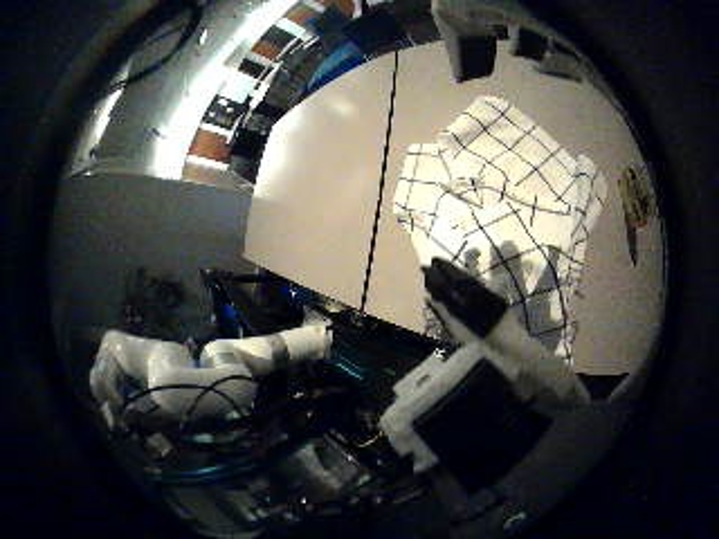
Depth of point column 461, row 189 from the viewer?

Around 21.7 cm.

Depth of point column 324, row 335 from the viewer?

Around 46.8 cm.

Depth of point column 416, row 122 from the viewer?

Around 28.1 cm.

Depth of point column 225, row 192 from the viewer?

Around 142.2 cm.

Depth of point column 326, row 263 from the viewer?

Around 41.1 cm.

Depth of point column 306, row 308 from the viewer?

Around 52.1 cm.

